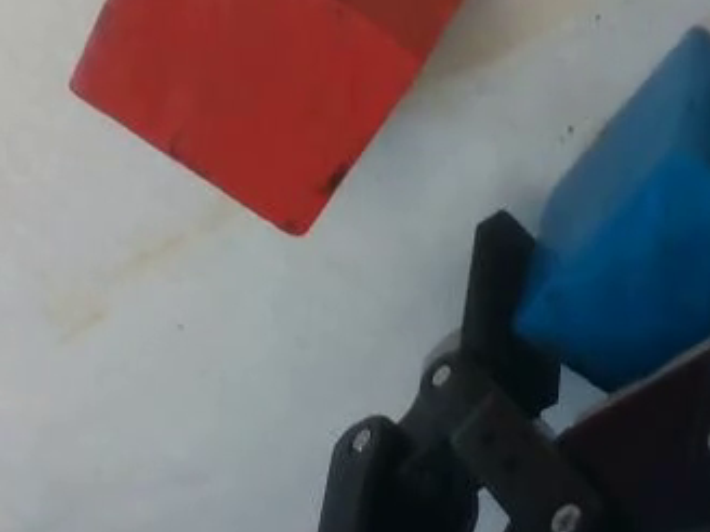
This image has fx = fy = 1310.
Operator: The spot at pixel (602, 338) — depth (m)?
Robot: 0.226 meters
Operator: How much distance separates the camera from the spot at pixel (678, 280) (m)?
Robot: 0.216 meters
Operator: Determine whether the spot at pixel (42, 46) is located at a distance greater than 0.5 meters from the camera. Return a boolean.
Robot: false
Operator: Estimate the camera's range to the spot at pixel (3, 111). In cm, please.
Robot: 32.1 centimeters
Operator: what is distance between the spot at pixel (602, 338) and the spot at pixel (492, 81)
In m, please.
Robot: 0.069 meters
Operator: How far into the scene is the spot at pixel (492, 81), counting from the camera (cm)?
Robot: 27.1 centimeters
